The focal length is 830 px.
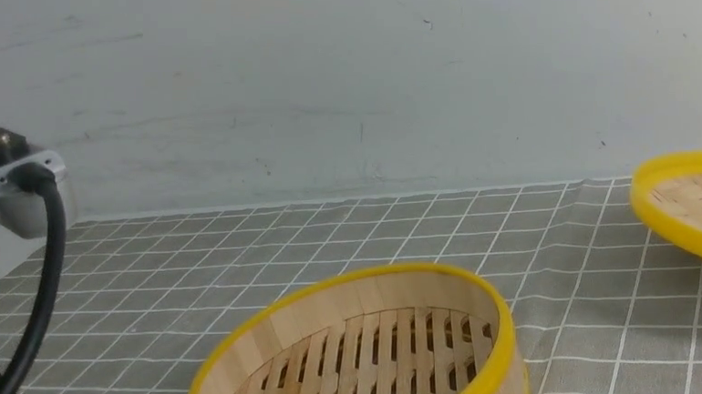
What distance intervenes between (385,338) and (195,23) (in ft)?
1.723

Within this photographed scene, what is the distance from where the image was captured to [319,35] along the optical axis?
94.6 centimetres

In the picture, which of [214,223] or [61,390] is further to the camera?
[214,223]

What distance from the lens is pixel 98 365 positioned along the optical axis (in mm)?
809

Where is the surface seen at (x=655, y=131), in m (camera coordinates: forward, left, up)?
(0.819, -0.308, 0.067)

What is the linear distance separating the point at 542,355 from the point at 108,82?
2.372 ft

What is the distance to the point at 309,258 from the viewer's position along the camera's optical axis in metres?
0.890

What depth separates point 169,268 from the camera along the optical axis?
979mm

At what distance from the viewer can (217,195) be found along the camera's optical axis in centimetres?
112.1

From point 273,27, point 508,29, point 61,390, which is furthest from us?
point 273,27

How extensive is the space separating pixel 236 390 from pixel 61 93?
26.72 inches

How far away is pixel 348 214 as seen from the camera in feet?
3.196

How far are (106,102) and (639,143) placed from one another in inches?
26.72

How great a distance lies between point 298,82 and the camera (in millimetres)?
988

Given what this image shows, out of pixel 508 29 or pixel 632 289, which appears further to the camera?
pixel 508 29

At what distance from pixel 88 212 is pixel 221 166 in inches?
9.71

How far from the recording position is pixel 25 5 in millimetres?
1102

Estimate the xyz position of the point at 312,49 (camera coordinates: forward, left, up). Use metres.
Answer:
(0.959, 0.042, 0.166)

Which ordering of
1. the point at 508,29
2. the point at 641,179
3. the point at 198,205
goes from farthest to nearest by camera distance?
the point at 198,205, the point at 508,29, the point at 641,179

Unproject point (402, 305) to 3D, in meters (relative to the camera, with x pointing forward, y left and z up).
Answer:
(0.667, -0.042, -0.088)

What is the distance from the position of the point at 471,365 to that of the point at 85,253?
684 millimetres

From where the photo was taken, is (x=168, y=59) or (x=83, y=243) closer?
(x=168, y=59)

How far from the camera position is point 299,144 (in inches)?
40.50
